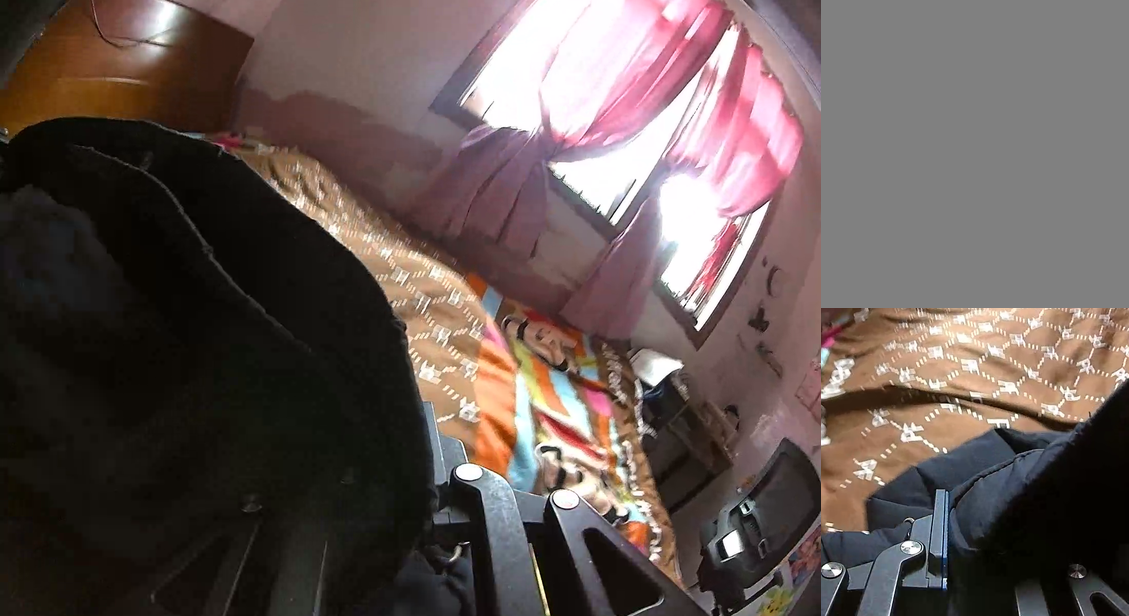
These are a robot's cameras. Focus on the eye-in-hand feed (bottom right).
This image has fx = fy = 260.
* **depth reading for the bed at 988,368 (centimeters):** 38.2
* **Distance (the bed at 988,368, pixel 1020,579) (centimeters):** 36.3
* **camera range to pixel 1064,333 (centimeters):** 43.3
